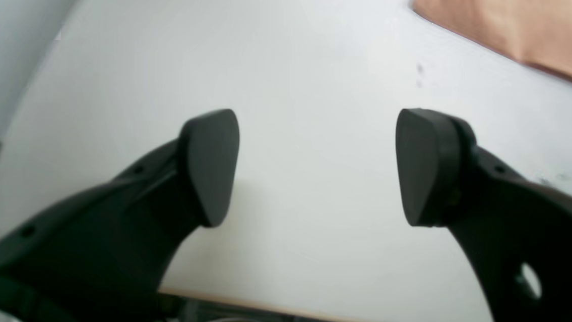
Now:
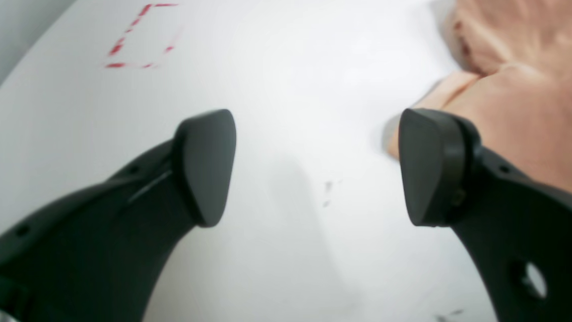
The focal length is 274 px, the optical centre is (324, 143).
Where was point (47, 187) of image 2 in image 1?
[162, 76]
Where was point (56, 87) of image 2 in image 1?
out of view
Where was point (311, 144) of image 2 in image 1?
[398, 32]
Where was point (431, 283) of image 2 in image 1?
[525, 151]
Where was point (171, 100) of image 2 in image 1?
[255, 0]
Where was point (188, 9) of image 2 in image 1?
out of view
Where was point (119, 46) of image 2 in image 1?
out of view
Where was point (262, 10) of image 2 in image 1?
out of view
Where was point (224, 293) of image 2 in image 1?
[326, 154]
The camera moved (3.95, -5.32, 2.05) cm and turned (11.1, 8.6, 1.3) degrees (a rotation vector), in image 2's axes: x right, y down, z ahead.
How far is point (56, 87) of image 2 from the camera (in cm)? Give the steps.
Same point in image 1: out of view, so can't triangulate
Depth by eye ≈ 33.4 cm
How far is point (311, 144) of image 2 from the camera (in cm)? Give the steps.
Same point in image 1: (398, 32)
Lens distortion: small
With the camera's turn undone = (398, 32) rotated by (-11.1, -8.6, -1.3) degrees = (351, 91)
Disparity in y = 91 - 144 = -53 px
Pixels from centre = 91 - 143 = -52 px
Depth = (focal length × move down - pixels from centre × move ahead) / disparity = (274 × (-5.32) - (-52) × 2.05) / (-53) = (-1457.68 - (-106.6)) / (-53) = -1351.08 / (-53) = 25.5 cm
